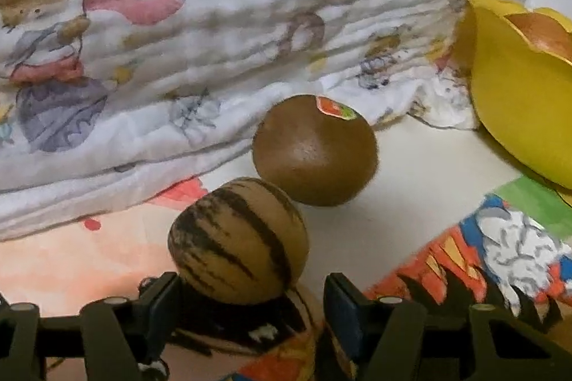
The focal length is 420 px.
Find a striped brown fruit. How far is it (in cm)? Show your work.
Pixel: (241, 242)
Endpoints: (210, 192), (271, 299)
Apparent size = sqrt((271 - 210)^2 + (299 - 192)^2) = 123 px
Real size: about 4.3 cm
Distance from the camera = focal length * real size / apparent size = 420 * 4.3 / 123 = 14.7 cm
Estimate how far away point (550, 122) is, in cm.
22.2
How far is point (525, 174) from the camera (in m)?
0.271
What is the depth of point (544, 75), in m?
0.207
